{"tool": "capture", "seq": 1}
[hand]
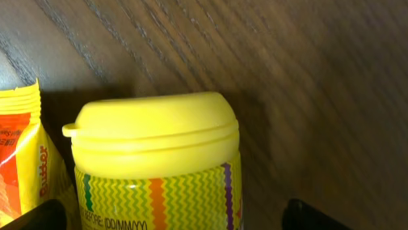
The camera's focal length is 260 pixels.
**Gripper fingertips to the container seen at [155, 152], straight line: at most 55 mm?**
Yes.

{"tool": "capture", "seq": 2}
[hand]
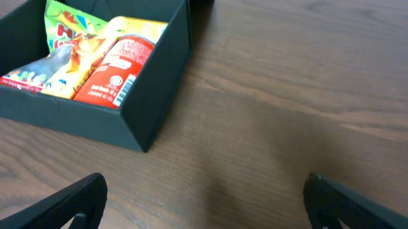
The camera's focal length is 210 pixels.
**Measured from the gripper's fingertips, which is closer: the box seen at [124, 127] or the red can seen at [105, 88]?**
box

